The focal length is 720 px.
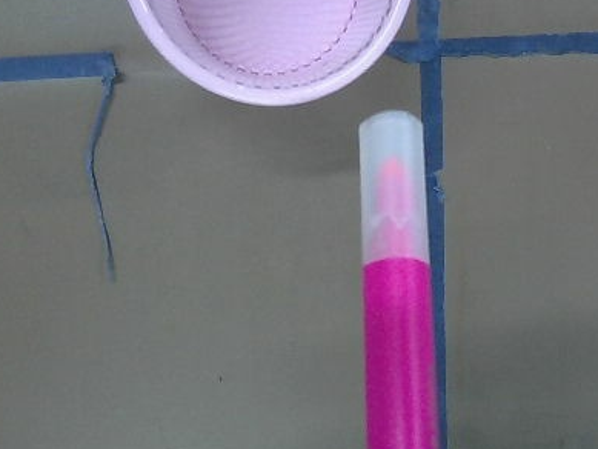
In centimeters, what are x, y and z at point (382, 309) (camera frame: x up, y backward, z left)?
(-1.9, -16.1, -1.9)

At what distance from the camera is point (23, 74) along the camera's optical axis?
319 millimetres

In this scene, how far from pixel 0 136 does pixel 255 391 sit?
168 millimetres

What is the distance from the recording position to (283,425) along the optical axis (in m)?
0.37

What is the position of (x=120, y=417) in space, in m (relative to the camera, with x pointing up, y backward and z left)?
(-0.096, -0.361, 0.089)

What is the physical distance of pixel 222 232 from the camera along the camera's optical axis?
340mm

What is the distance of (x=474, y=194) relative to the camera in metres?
0.34

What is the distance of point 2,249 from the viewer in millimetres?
337

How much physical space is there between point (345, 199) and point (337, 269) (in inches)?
1.39

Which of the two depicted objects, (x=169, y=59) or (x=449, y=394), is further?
(x=449, y=394)

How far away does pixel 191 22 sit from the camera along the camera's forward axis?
1.018ft

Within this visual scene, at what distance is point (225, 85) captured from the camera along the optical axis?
0.23 m

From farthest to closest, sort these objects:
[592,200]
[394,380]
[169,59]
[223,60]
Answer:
1. [592,200]
2. [223,60]
3. [169,59]
4. [394,380]

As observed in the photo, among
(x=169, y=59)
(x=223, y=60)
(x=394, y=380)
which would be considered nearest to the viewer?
(x=394, y=380)

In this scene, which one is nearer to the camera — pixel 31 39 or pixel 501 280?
pixel 31 39

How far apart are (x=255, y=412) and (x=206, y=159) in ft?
0.43

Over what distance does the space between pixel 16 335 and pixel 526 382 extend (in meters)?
0.26

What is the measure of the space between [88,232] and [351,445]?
17.0cm

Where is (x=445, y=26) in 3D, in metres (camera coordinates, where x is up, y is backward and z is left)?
(0.089, -0.321, -0.066)

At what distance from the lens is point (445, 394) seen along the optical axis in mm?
366

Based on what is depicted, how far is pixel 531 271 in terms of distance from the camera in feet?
1.16

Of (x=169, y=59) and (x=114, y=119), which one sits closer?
(x=169, y=59)

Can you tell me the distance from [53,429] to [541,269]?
25.6 cm
